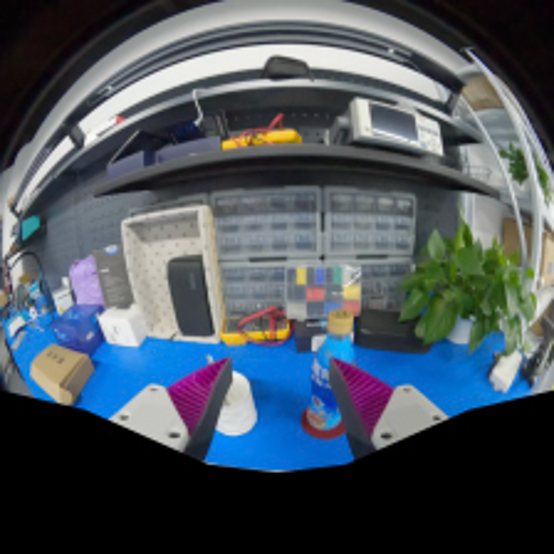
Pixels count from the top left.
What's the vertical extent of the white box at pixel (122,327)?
roughly 9cm

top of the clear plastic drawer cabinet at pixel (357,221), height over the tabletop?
roughly 36cm

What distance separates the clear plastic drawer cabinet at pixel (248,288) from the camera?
roughly 59cm

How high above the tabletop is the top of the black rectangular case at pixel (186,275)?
roughly 22cm

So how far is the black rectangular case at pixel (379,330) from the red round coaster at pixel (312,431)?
roughly 28cm

